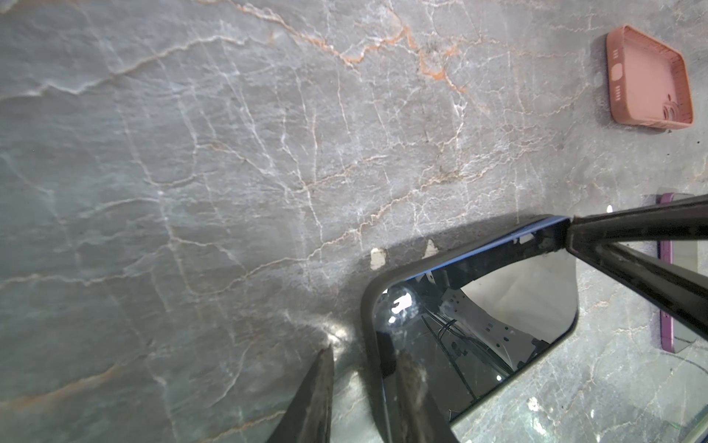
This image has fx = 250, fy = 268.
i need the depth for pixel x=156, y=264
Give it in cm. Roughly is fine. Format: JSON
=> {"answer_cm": 8}
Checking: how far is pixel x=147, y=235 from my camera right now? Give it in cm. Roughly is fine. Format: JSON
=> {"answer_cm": 8}
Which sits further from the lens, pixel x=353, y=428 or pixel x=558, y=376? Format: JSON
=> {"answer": "pixel x=558, y=376"}
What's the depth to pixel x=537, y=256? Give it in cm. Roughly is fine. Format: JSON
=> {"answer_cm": 15}
